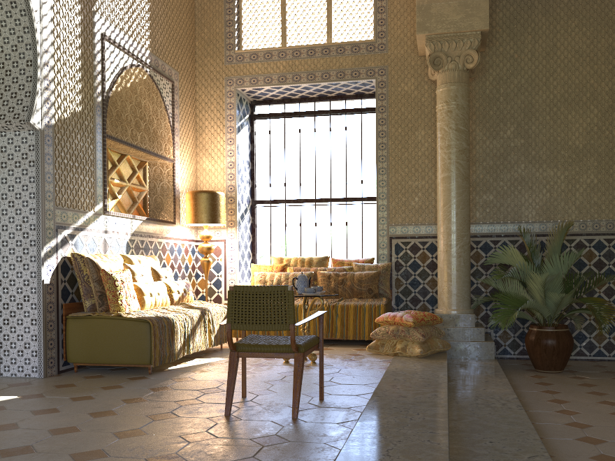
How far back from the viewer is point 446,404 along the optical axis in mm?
5990

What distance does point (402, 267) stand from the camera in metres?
11.8

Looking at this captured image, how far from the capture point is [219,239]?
1259 centimetres

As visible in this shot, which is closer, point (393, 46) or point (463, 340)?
point (463, 340)

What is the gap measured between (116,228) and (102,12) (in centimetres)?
319

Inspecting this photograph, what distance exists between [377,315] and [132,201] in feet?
15.2

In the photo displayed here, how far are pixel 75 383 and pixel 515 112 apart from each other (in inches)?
344

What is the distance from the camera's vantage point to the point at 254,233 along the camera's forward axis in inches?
529

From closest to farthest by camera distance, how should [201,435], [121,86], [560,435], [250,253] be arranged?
[201,435], [560,435], [121,86], [250,253]

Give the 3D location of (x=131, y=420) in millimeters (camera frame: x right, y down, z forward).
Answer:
(-1584, 1709, 5507)

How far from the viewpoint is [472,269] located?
11.5 meters

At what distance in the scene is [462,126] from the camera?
1080 cm

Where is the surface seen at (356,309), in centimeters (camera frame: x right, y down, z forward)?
(84, 137, 1058)

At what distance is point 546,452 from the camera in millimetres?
4956

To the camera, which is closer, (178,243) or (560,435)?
(560,435)

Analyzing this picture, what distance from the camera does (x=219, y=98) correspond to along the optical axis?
41.9 ft

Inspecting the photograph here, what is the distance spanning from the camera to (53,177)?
321 inches

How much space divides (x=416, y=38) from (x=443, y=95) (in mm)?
1099

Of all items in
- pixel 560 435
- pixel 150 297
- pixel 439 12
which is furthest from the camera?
pixel 439 12

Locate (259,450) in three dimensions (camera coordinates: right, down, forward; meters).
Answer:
(-0.36, 1.65, 4.54)

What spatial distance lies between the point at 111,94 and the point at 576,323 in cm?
879

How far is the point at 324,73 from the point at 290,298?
7.65 meters

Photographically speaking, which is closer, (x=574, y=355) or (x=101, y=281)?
(x=101, y=281)
